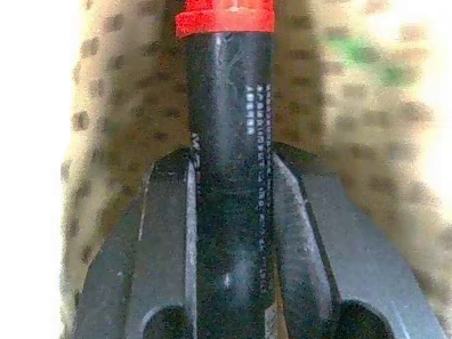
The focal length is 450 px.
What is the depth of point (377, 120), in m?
0.09
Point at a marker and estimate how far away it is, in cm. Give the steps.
Position in the image: (224, 26)
Edges: (191, 128), (271, 127)
Apparent size = sqrt((271 - 191)**2 + (128 - 127)**2) = 80 px
Actual size ~ 1.5 cm
Depth = focal length * actual size / apparent size = 450 * 1.5 / 80 = 8.4 cm
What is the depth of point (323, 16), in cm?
9.4
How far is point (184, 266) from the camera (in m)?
0.06
